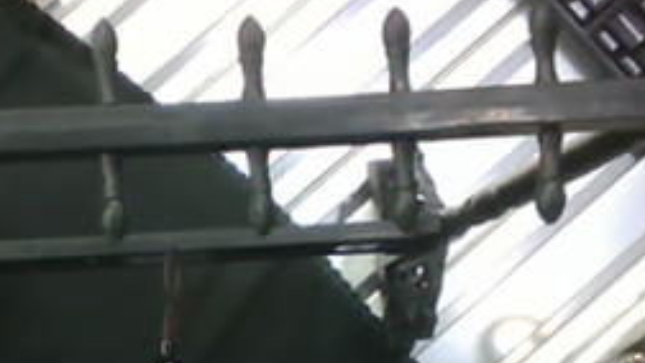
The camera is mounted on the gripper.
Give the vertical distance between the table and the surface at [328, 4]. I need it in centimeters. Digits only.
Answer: 0.0
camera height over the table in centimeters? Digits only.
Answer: 61.6
